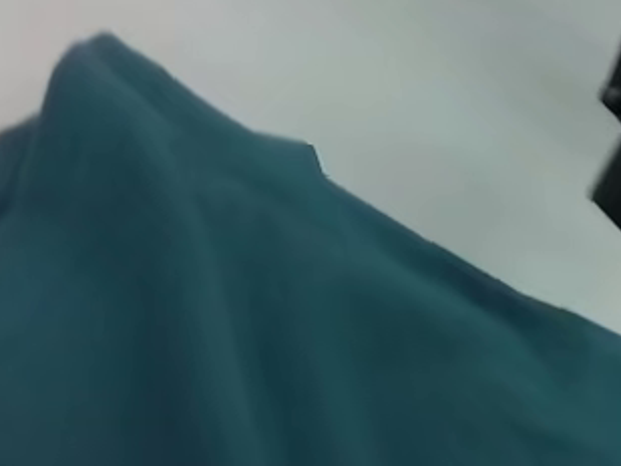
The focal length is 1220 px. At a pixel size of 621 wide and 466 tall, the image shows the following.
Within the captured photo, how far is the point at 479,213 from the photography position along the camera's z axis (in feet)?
1.44

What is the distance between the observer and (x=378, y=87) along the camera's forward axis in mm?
486

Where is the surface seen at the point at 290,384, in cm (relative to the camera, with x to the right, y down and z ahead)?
(-0.5, 3.9, 31.2)

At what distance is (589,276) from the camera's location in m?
0.43

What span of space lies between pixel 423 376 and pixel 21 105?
0.550 ft

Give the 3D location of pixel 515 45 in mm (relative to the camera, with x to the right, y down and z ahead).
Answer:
(92, -84, 547)

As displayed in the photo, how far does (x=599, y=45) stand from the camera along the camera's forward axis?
1.876 ft

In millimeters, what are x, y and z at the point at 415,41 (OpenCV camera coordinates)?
(45, -82, 523)

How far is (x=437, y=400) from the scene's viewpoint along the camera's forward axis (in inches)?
12.86

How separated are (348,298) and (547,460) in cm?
7.0

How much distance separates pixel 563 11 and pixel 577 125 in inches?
3.99

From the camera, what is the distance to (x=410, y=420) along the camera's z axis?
12.56 inches

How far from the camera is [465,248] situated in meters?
0.42

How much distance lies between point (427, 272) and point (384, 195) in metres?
0.07

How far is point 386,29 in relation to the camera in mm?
523

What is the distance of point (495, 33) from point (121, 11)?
172 millimetres

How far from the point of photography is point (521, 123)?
0.50m

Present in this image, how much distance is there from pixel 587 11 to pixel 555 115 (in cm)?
10.7
